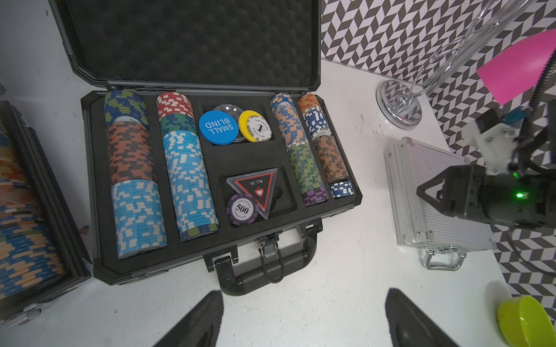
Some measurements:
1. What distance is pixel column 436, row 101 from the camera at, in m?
About 0.692 m.
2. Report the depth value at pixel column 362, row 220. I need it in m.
About 0.380 m.
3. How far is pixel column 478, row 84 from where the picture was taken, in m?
About 0.578 m.
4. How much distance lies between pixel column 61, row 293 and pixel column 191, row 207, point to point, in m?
About 0.144 m.
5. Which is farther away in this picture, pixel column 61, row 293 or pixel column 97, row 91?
Pixel column 97, row 91.
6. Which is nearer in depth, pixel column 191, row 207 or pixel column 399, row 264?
Pixel column 191, row 207.
